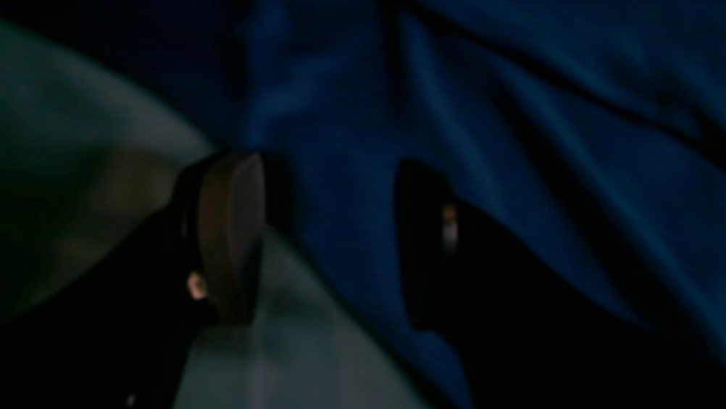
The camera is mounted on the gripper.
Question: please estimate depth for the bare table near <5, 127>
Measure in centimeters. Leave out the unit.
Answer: 18.6

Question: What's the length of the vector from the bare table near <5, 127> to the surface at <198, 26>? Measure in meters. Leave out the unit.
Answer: 0.113

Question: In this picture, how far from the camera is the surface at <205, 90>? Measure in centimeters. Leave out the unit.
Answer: 18.1

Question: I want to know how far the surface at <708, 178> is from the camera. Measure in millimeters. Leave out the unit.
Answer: 153

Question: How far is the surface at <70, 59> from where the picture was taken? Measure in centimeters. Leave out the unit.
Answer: 18.9

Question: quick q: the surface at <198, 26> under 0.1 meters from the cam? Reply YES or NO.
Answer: NO

